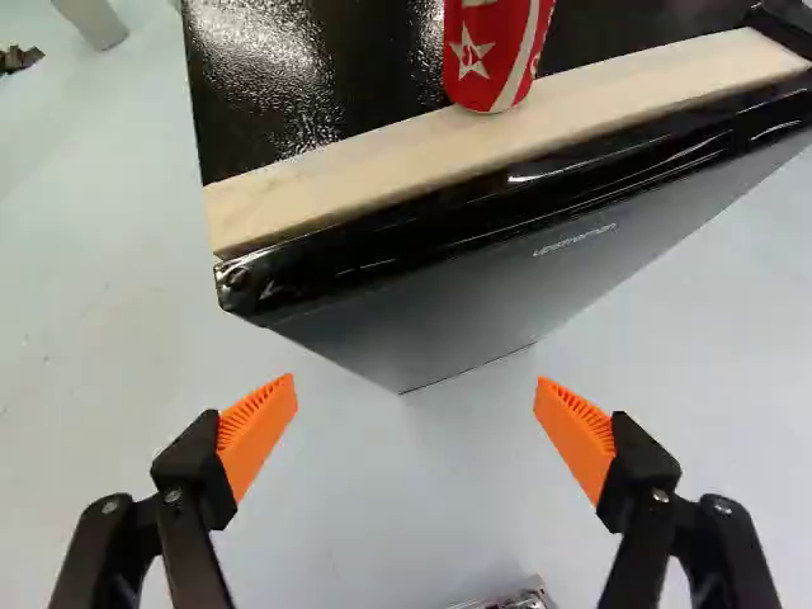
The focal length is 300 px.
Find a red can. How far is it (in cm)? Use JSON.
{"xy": [491, 37], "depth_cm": 15.4}
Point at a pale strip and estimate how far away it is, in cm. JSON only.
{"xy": [348, 178], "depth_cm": 19.3}
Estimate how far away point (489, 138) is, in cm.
19.3
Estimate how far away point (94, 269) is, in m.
1.091
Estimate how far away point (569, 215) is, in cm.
20.6
